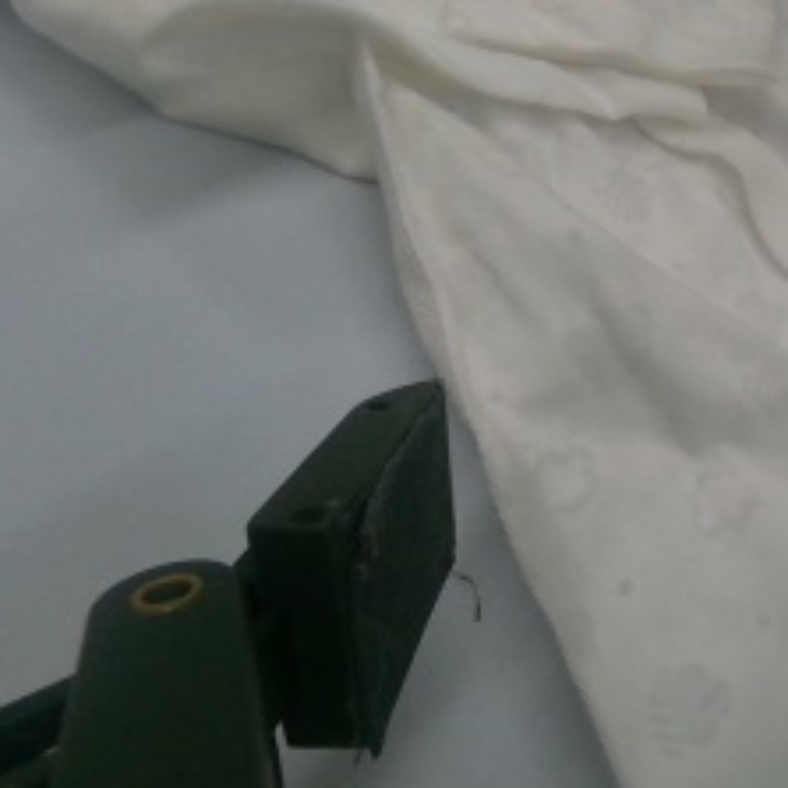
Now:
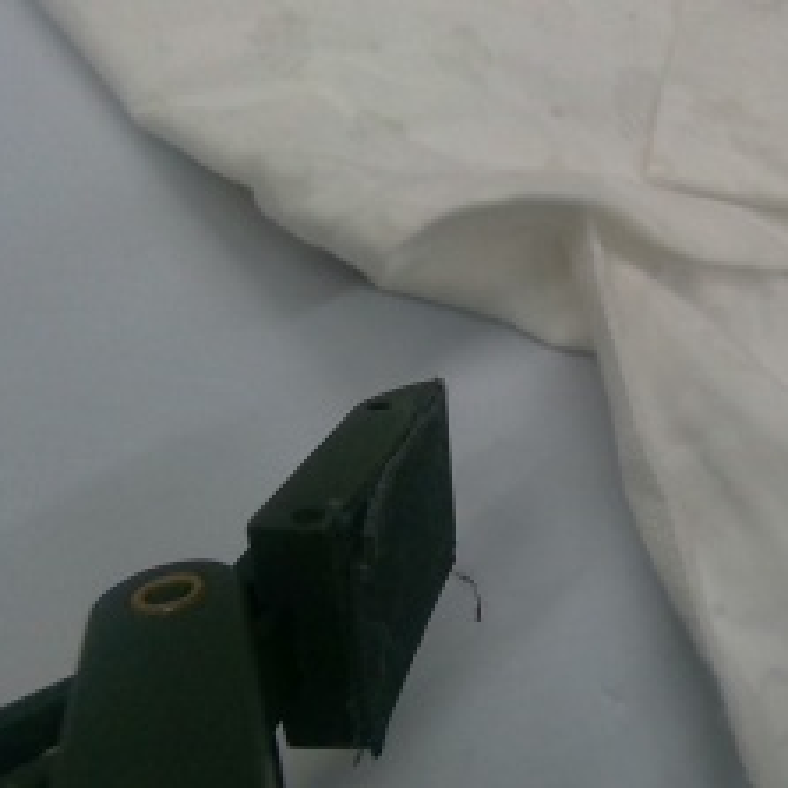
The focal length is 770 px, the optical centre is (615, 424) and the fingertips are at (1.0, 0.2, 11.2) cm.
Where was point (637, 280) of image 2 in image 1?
[417, 104]
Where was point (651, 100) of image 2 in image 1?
out of view
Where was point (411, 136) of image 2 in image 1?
out of view
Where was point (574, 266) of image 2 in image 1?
[354, 90]
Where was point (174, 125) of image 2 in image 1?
out of view
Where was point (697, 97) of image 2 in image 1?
out of view
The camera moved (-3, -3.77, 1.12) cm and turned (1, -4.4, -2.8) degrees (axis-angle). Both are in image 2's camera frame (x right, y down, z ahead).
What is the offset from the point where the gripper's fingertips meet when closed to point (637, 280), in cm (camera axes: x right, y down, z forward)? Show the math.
In image 1: (417, 104)
Lens distortion: small
With the camera's turn undone = (417, 104) rotated by (-1, 4.4, 2.8) degrees = (495, 117)
Disparity in y = 117 − 280 = -163 px
Pixels from centre = 117 − 424 = -307 px
Depth = (focal length × move down − pixels from centre × move ahead) ÷ disparity = (770 × (-3.77) − (-307) × 1.12) ÷ (-163) = (-2902.9 − (-343.84)) ÷ (-163) = -2559.06 ÷ (-163) = 15.7 cm
Right of the camera = (x − centre x) × depth ÷ focal length = (637 − 615) × 15.7 ÷ 770 = 0.4 cm
Down from the camera = (y − centre y) × depth ÷ focal length = (280 − 424) × 15.7 ÷ 770 = -2.9 cm
From the fingertips = (right, down, depth) − fingertips = (0.4, -2.9, 15.7) − (1.0, 0.2, 11.2) = (-0.6, -3.1, 4.5) cm
Between the fingers? no
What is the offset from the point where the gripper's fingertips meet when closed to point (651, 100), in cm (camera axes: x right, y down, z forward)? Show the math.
In image 1: out of view, so can't triangulate
Depth ≈ 19.1 cm
Right of the camera = (x − centre x) × depth ÷ focal length = (651 − 615) × 19.1 ÷ 770 = 0.9 cm
Down from the camera = (y − centre y) × depth ÷ focal length = (100 − 424) × 19.1 ÷ 770 = -8.0 cm
From the fingertips = (right, down, depth) − fingertips = (0.9, -8.0, 19.1) − (1.0, 0.2, 11.2) = (-0.1, -8.2, 7.9) cm
Between the fingers? no
